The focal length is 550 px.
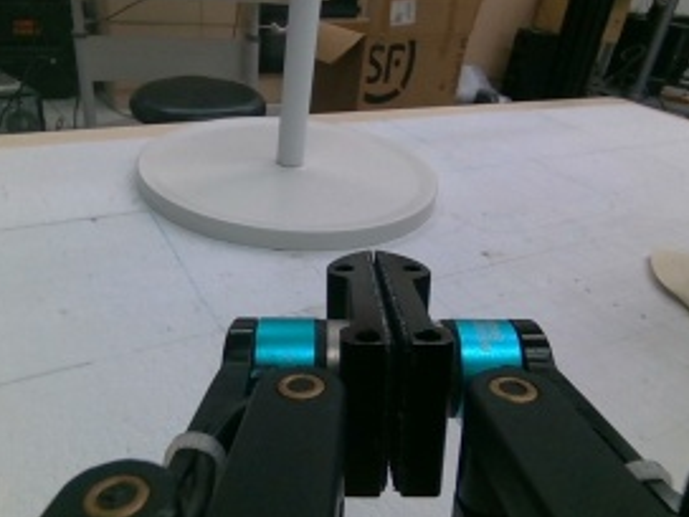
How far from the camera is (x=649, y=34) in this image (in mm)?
3550

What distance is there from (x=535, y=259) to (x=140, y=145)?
11.75 inches

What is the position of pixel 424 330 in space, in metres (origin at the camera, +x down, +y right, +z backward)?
(0.011, 0.012, -0.083)

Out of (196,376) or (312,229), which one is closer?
(196,376)

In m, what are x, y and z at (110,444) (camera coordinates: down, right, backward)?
(0.064, -0.080, -0.182)

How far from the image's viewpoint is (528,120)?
606mm

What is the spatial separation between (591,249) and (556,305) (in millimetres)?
82

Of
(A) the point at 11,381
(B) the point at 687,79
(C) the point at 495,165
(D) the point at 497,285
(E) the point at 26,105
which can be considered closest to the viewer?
(A) the point at 11,381

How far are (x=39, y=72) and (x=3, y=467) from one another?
110.39 inches

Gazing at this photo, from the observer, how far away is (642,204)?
0.429 m

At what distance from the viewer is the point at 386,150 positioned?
1.434ft

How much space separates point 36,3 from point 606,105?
252.3cm

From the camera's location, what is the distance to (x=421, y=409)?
0.080 metres

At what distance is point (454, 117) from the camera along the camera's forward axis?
0.582m

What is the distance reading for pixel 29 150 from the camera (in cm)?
38.7

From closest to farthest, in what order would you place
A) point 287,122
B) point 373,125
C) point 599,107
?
point 287,122, point 373,125, point 599,107

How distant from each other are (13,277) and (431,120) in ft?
1.392

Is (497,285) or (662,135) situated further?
(662,135)

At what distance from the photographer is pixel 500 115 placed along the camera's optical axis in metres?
0.607

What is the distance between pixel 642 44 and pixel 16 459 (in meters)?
4.292

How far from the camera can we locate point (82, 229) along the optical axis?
0.992ft

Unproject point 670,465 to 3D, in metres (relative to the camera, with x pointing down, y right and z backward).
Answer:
(0.077, 0.120, -0.206)
